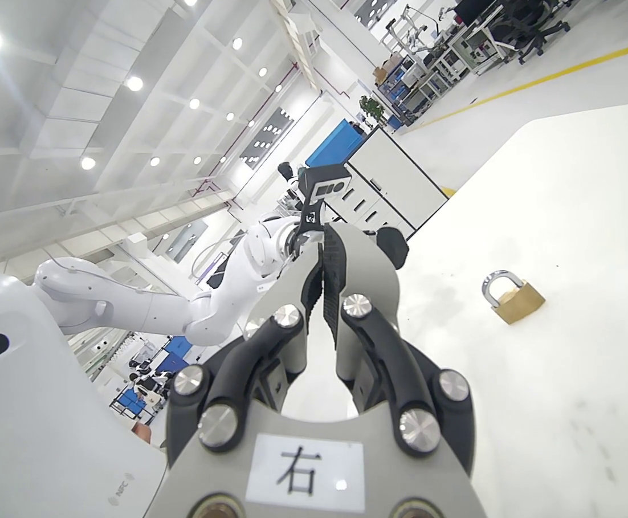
(1) How far off is the spot at (426, 328) from whoever took this picture in meters?
Solution: approx. 0.39 m
(2) Quick one: the spot at (568, 362) or the spot at (496, 68), which is farther out from the camera?
Solution: the spot at (496, 68)
(3) Camera distance of the spot at (506, 431) in meters?
Solution: approx. 0.22 m
(4) Distance from the spot at (426, 328) to the spot at (160, 188) in meters?
Solution: approx. 5.73 m
(5) Checking: how far is the spot at (247, 158) from my camera right now in meters?
Solution: approx. 5.77 m
(6) From where this photo was taken, how far away is the spot at (160, 188) in meters?
Solution: approx. 5.03 m
(7) how far between the spot at (568, 362) and the spot at (255, 76)
In meters, please.
Solution: approx. 6.12 m
(8) How far does the camera sit from the spot at (255, 76) in meters?
Solution: approx. 4.97 m
